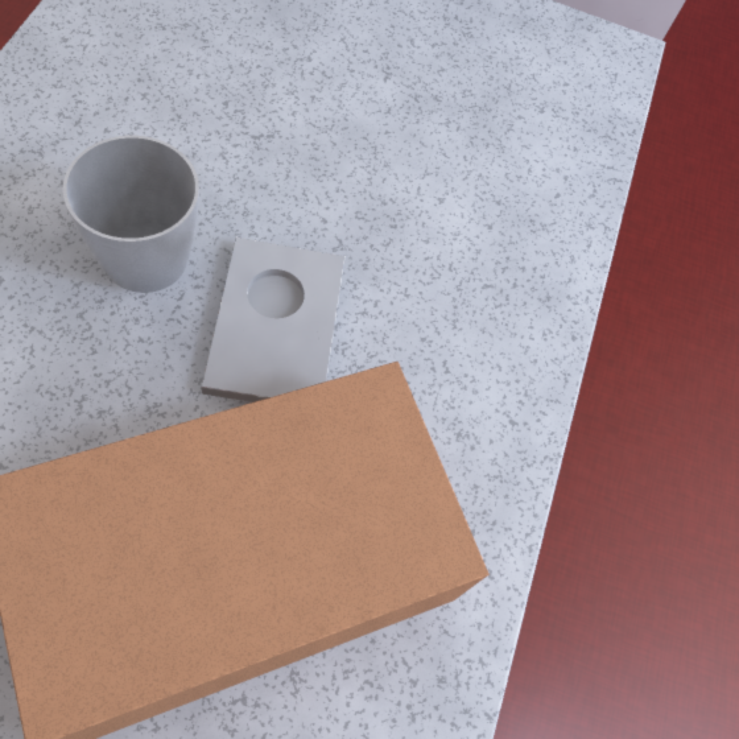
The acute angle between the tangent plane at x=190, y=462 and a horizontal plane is 0°.
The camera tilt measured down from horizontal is 63°.
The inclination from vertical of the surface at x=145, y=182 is 9°.
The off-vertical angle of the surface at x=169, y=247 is 6°.
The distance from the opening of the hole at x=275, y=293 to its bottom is 0.4 inches.
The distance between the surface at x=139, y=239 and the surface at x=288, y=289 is 4.9 inches.
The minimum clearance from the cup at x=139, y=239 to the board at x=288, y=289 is 1.1 inches.
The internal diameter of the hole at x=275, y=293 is 1.6 inches.
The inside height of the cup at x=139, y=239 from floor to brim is 3.1 inches.
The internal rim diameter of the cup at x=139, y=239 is 3.1 inches.
